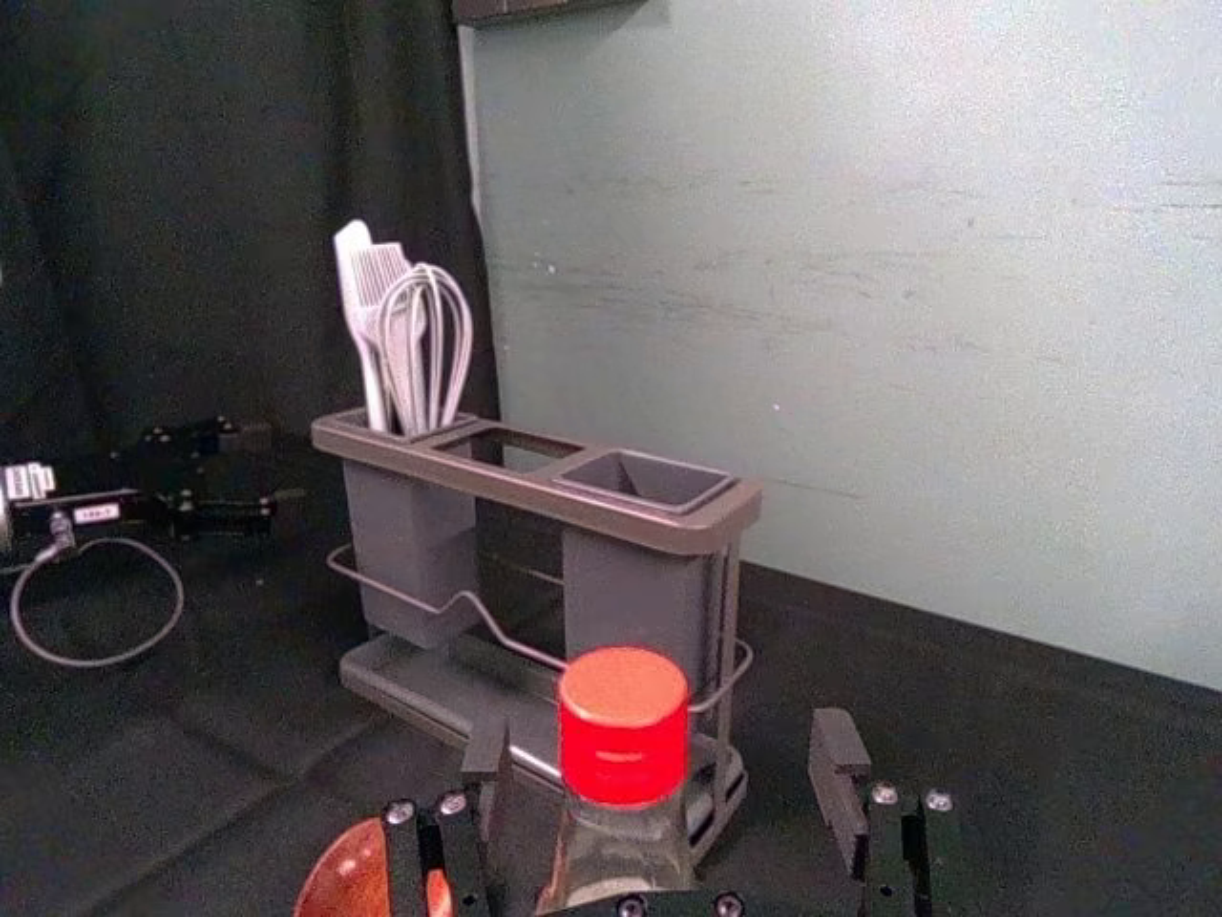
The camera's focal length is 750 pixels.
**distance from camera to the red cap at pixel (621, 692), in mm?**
164 mm.

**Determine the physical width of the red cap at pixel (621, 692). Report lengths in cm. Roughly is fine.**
3 cm.

